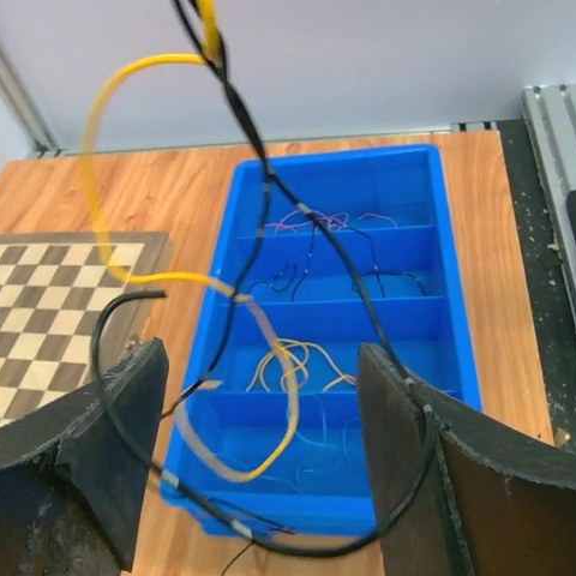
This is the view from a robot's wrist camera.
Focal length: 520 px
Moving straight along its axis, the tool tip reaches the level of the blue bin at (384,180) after 33.6 centimeters.
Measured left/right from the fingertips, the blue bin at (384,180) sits 12.1 centimeters to the right.
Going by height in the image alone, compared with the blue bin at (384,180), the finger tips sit lower.
